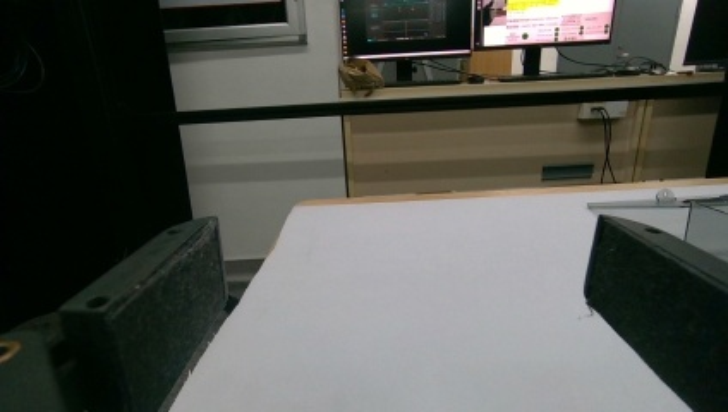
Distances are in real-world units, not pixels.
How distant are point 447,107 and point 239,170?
2.580 feet

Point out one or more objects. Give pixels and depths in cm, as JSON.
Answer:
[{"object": "box lid", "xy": [653, 205], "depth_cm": 39.0}]

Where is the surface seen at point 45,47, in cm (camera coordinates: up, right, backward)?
(38.1, -76.2, -88.5)

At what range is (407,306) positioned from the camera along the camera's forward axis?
0.243 meters

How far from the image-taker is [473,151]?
1.399 meters

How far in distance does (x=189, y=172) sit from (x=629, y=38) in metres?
2.317

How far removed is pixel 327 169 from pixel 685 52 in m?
1.197

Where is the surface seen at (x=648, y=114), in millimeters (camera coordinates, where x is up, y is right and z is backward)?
(331, 1018, -1325)

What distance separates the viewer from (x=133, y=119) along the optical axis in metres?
1.047

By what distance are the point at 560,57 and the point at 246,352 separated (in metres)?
2.473

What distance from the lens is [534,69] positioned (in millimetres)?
1701

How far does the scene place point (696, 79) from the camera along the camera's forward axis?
114.9 centimetres

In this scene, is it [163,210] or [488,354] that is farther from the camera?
[163,210]

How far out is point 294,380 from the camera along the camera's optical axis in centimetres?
18.6

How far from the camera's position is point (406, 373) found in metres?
0.187

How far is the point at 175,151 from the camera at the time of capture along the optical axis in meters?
1.135

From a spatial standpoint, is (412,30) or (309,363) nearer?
(309,363)

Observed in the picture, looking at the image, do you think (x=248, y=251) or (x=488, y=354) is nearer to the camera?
(x=488, y=354)
